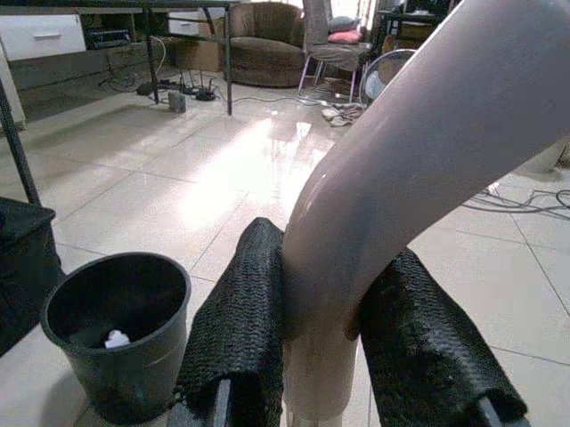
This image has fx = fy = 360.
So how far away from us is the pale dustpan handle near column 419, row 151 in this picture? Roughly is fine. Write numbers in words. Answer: fifty-nine millimetres
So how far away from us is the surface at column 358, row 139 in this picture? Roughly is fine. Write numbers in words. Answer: sixty-four millimetres
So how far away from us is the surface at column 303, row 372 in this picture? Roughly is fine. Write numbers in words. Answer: ninety-one millimetres
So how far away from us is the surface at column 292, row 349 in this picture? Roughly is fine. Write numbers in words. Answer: eighty-five millimetres
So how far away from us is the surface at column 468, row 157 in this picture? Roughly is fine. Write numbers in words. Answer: fifty-nine millimetres
